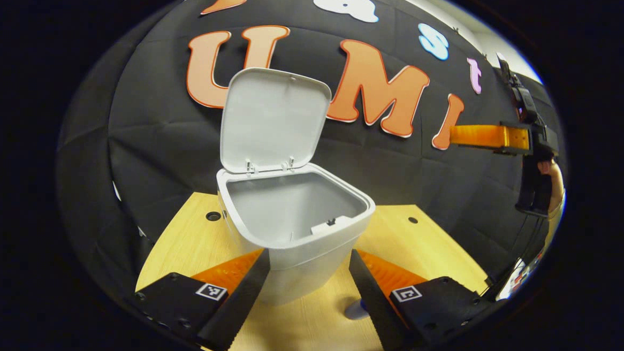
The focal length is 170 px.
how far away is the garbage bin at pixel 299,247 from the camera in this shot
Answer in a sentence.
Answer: The distance between the lens and the garbage bin at pixel 299,247 is 16.5cm.
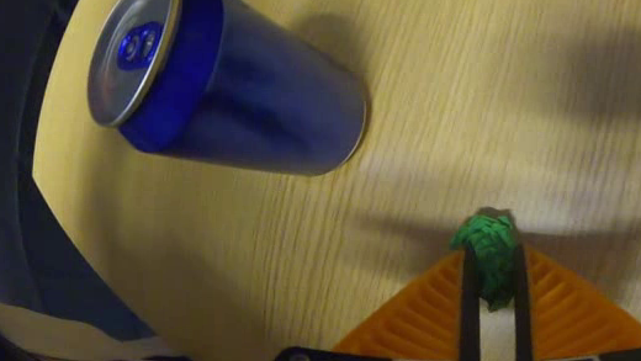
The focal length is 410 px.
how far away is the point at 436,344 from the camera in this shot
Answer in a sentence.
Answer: The distance between the lens and the point at 436,344 is 8.9cm.
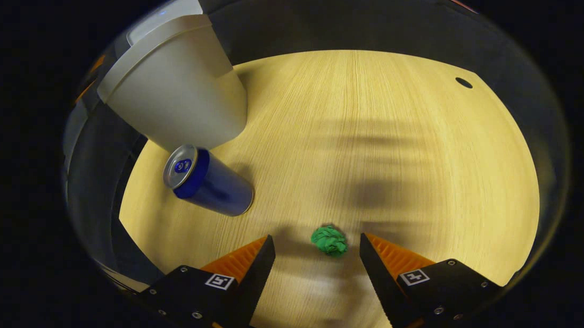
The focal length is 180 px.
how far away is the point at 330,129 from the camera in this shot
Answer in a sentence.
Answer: The distance between the lens and the point at 330,129 is 24.6cm.
